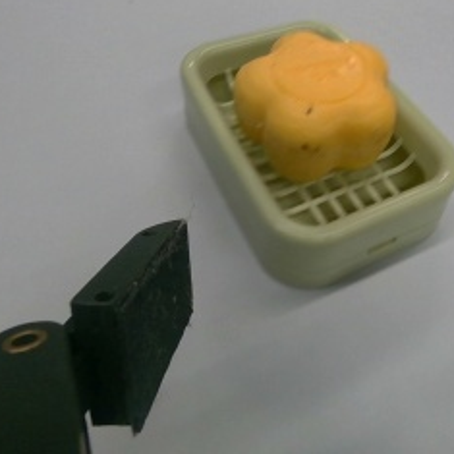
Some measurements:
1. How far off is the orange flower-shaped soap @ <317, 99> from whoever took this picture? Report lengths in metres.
0.150
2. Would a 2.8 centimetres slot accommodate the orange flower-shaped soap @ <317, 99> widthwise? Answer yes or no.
No.
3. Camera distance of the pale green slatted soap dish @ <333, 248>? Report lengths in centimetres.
14.8
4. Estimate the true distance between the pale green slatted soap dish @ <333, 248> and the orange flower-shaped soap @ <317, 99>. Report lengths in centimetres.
5.4
